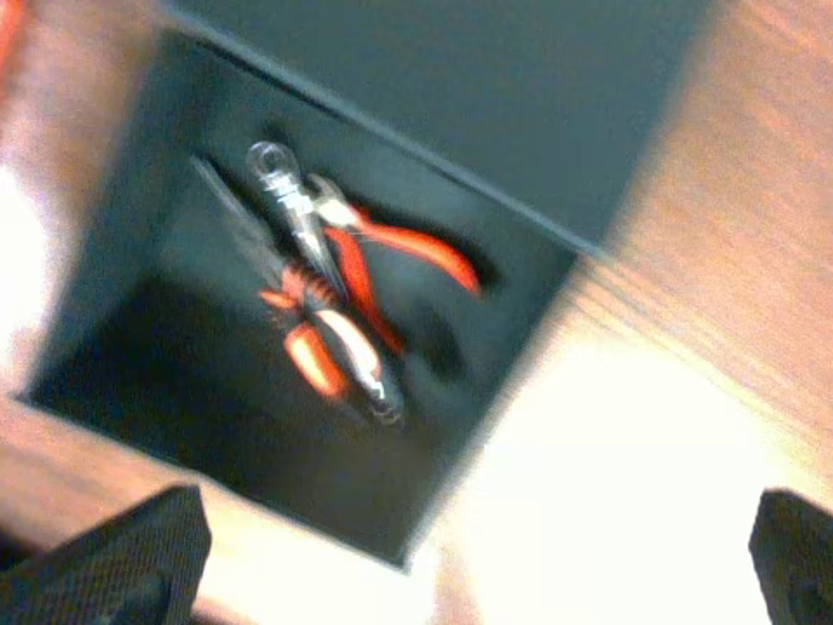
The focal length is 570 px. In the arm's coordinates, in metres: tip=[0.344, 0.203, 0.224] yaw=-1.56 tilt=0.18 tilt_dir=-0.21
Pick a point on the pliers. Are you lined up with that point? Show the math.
Pliers: pixel (328, 341)
Going straight down, the gripper lands at: (465, 272)
Offset right in the picture ~ -0.079 m
Offset up in the picture ~ -0.041 m
Picture right, in the arm's axes = (cos(yaw), sin(yaw)) = (cos(-1.56), sin(-1.56)) = (0.011, -1.000)
Picture up, in the arm's axes = (-sin(yaw), cos(yaw)) = (1.000, 0.011)
Move = offset right * picture right + offset up * picture up = -0.079 * (0.011, -1.000) + (-0.041) * (1.000, 0.011) = (-0.042, 0.079) m
Target = tip + move = (0.344, 0.203) + (-0.042, 0.079) = (0.302, 0.282) m
Length of the move = sqrt((-0.042)**2 + 0.079**2) = 0.089 m
Lined up (within 0.02 m)? 0.089 >= 0.02, so no
